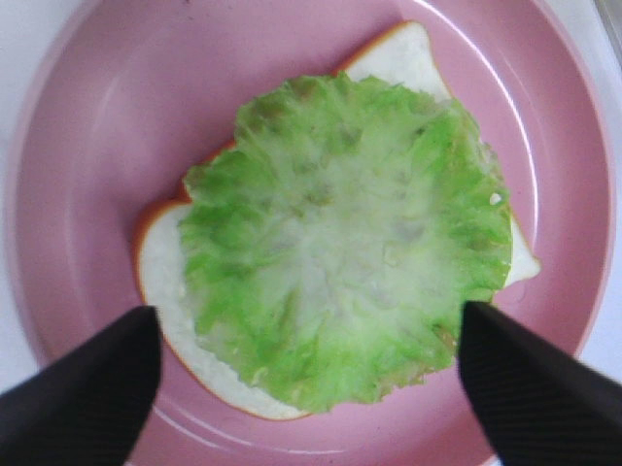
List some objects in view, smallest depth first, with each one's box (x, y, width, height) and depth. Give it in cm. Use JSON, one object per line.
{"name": "pink plate", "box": [7, 0, 606, 466], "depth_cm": 15.6}
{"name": "white bread slice", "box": [136, 22, 403, 397], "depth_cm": 16.2}
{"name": "green lettuce leaf", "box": [180, 74, 331, 339], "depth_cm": 16.4}

